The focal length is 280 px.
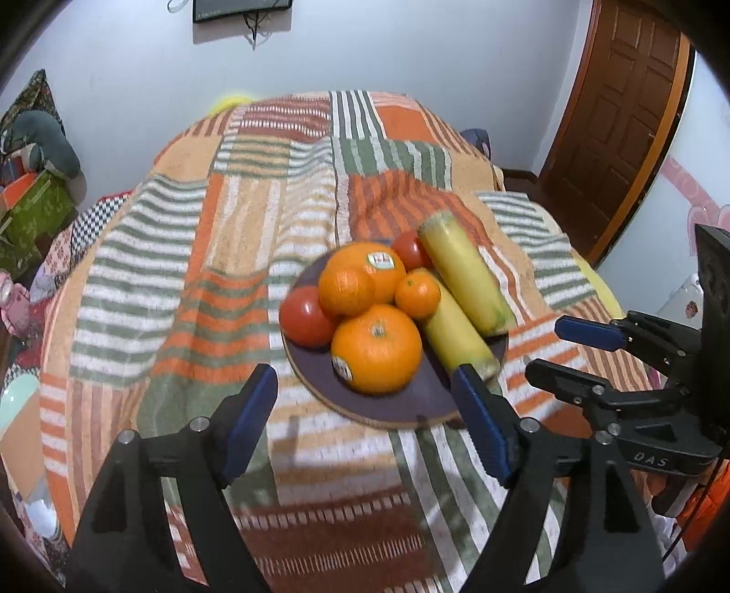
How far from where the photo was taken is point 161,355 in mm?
181

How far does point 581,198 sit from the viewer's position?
1469 millimetres

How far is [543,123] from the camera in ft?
4.864

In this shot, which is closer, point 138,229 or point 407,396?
point 407,396

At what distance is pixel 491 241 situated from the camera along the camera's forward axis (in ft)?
1.047

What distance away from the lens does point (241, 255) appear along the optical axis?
278mm

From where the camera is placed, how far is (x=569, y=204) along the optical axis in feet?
5.206

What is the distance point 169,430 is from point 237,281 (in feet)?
0.519

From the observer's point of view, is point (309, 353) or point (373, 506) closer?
point (373, 506)

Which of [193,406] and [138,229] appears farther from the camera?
[138,229]

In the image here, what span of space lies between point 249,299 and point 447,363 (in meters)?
0.178

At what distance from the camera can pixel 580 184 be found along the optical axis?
1.438 m

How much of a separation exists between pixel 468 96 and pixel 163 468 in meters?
1.771

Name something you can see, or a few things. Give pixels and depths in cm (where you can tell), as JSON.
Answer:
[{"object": "tomato", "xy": [305, 315], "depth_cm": 18.9}, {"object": "wooden door", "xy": [616, 118]}, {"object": "corn cobs", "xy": [463, 273], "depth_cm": 21.1}, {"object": "striped patchwork cloth", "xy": [237, 255], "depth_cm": 27.6}, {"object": "largest orange", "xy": [376, 347], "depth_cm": 17.2}, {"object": "dark purple plate", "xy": [413, 397], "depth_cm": 19.3}]

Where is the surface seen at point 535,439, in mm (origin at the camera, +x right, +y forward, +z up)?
(50, 63, -43)

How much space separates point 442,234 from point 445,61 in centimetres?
143.8

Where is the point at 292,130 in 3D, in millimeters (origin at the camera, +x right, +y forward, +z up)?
(-130, 423, 289)

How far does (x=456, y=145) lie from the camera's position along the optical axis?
0.516 m
